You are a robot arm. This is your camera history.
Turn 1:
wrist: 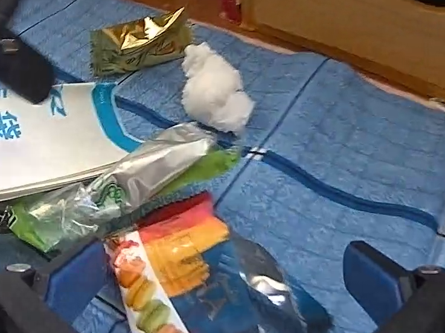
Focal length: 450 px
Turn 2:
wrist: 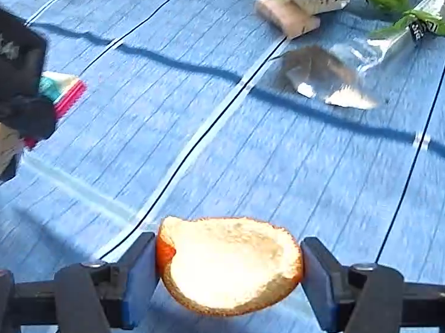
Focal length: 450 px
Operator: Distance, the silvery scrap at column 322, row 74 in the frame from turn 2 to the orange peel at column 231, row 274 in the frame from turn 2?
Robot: The straight-line distance between the silvery scrap at column 322, row 74 in the frame from turn 2 and the orange peel at column 231, row 274 in the frame from turn 2 is 17 cm.
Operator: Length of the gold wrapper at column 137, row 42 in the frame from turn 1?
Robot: In the real world, the longest dimension of the gold wrapper at column 137, row 42 in the frame from turn 1 is about 7 cm.
